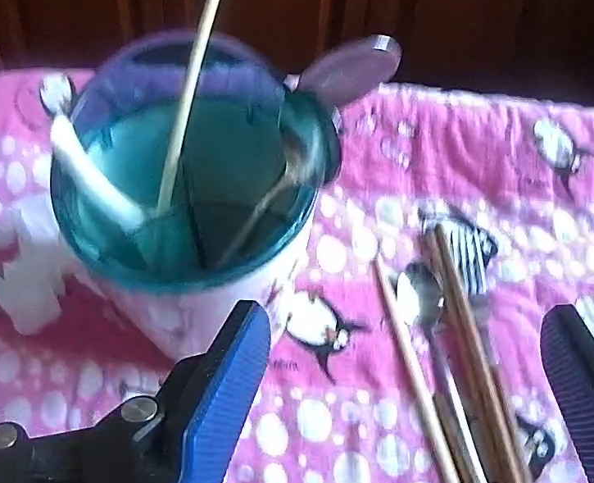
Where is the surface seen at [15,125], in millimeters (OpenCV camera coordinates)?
(-222, -81, 339)

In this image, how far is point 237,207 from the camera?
22.3 cm

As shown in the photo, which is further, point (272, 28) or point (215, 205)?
point (272, 28)

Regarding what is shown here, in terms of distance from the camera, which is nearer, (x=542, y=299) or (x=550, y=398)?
(x=550, y=398)

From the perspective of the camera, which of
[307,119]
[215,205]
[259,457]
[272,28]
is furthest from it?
[272,28]

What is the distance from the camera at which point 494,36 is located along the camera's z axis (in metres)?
0.929

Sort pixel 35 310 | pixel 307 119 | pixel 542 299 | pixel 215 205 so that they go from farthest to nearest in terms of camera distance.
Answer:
pixel 542 299 > pixel 35 310 > pixel 215 205 > pixel 307 119

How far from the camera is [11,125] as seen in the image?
0.339m

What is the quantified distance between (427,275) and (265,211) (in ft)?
0.461

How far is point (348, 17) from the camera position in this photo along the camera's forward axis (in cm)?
90.5

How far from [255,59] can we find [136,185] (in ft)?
0.285

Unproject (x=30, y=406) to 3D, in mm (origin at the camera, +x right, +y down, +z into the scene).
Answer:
(-159, 97, 255)

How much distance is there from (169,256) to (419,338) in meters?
0.151

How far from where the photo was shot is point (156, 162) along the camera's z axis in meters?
0.254

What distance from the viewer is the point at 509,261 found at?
1.052 ft

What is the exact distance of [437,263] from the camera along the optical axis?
317mm

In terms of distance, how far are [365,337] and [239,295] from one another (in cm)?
11.5

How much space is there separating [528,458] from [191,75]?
26.5cm

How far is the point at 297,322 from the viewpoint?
298 millimetres

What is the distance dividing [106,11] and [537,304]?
36.25 inches

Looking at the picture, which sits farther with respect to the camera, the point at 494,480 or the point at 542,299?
the point at 542,299

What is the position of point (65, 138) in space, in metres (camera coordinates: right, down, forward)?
(-0.098, -0.039, 0.193)

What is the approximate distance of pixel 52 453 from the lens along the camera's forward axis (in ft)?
0.257
